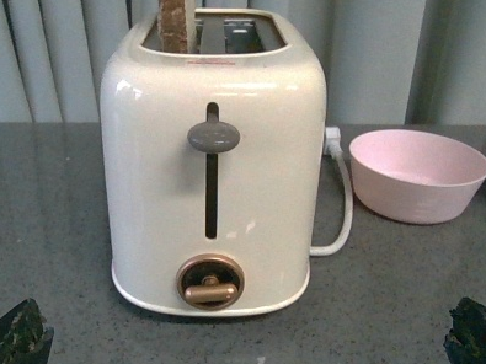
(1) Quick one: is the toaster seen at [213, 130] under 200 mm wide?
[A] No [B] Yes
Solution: B
